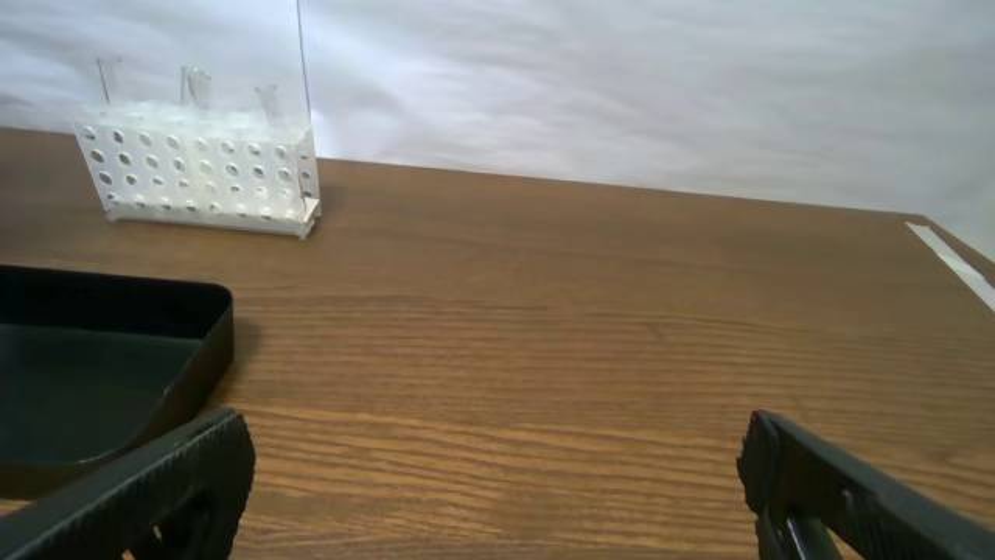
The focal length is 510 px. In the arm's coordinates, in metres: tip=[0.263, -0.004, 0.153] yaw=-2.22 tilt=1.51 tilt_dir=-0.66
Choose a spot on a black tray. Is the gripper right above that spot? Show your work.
Black tray: pixel (115, 341)
Going straight down, the gripper lands: below the picture
Gap right in the picture: about -0.240 m
Gap up in the picture: about 0.189 m
Picture right, in the arm's axes = (cos(yaw), sin(yaw)) = (cos(-2.22), sin(-2.22)) = (-0.605, -0.797)
Picture up, in the arm's axes = (-sin(yaw), cos(yaw)) = (0.797, -0.605)
Move = gap right * picture right + gap up * picture up = -0.240 * (-0.605, -0.797) + 0.189 * (0.797, -0.605) = (0.296, 0.077) m
Target = tip + move = (0.263, -0.004) + (0.296, 0.077) = (0.559, 0.073) m
Distance to move = sqrt(0.296^2 + 0.077^2) = 0.306 m
Lined up (within 0.02 m)? 0.306 >= 0.02, so no
